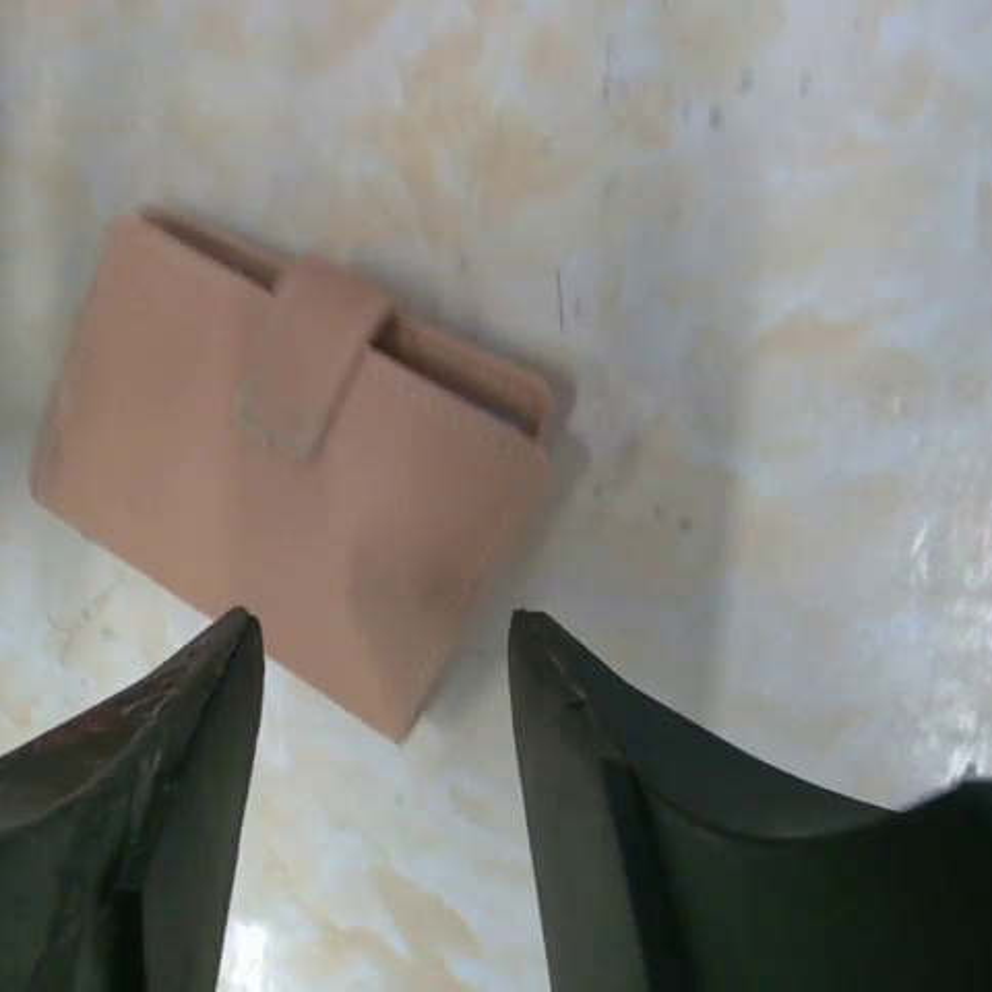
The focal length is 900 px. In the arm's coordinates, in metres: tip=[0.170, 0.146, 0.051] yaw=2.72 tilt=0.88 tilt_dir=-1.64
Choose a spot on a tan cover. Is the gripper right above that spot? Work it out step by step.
Tan cover: at (292, 453)
Going straight down, the gripper lands at: (441, 601)
Gap right in the image ≈ -0.031 m
Gap up in the image ≈ 0.028 m
Image right, in the arm's axes = (cos(yaw), sin(yaw)) = (cos(2.72), sin(2.72)) = (-0.912, 0.409)
Image up, in the arm's axes = (-sin(yaw), cos(yaw)) = (-0.409, -0.912)
Move = gap right × image right + gap up × image up = -0.031 × (-0.912, 0.409) + 0.028 × (-0.409, -0.912) = (0.017, -0.038) m
Goal = tip + move = (0.170, 0.146) + (0.017, -0.038) = (0.187, 0.108) m
Length of the move = √(0.017² + (-0.038)²) = 0.042 m
Lined up (within 0.02 m)? 0.042 ≥ 0.02, so no
